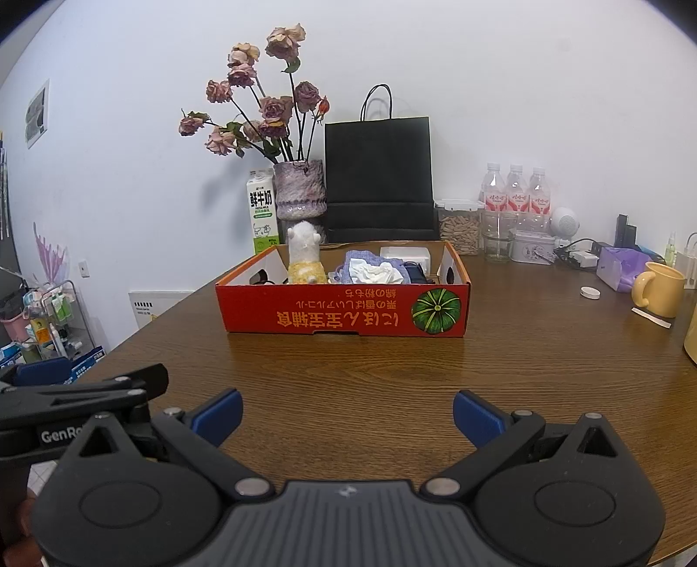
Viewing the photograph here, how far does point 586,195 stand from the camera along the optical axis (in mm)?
666

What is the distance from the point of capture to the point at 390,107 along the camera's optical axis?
0.71 meters

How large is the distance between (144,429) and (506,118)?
90.9 cm

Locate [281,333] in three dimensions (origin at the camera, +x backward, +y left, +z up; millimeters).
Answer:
(-431, 91, -26)

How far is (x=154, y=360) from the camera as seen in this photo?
384 mm

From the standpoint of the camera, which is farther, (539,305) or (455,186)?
(455,186)

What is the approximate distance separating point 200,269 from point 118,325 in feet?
2.38

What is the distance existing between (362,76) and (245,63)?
320 mm

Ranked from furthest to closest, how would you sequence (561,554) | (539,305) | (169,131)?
(169,131)
(539,305)
(561,554)

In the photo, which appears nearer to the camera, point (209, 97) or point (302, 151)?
point (209, 97)

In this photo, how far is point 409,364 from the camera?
0.35 meters

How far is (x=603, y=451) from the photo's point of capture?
62 mm

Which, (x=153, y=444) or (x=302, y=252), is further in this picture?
(x=302, y=252)

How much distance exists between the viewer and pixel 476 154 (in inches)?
28.06

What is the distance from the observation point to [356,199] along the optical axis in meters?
0.74

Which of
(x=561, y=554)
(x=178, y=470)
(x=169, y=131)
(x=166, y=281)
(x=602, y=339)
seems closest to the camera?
(x=561, y=554)

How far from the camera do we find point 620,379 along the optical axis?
270 mm

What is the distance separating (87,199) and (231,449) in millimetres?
1526

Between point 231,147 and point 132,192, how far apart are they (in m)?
0.67

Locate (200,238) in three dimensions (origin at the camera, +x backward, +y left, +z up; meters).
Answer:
(-1.013, 0.512, 0.262)

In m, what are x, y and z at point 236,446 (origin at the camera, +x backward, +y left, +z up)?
(-0.251, 0.097, -0.113)

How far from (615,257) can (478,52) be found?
604 mm

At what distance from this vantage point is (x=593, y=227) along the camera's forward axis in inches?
27.44
